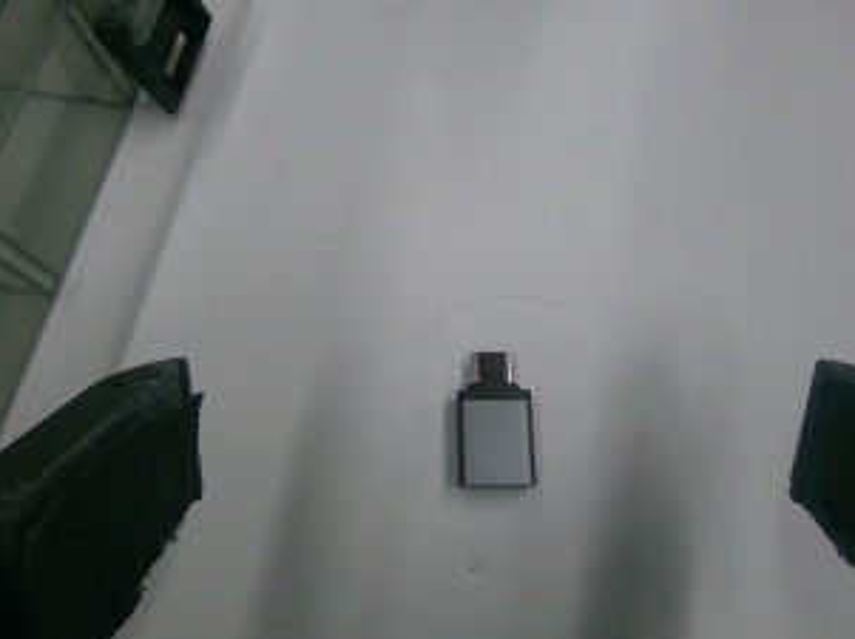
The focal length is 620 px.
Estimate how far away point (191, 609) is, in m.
0.11
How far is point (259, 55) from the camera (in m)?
0.15
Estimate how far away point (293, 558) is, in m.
0.12
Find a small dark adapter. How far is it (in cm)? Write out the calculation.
Position in the image: (495, 458)
Opposite edges: (497, 353), (497, 487)
Size in the image = 487 - 353 = 134 px
Real size ~ 2.6 cm
Distance from the camera = focal length * real size / size in the image = 620 * 2.6 / 134 = 12.0 cm
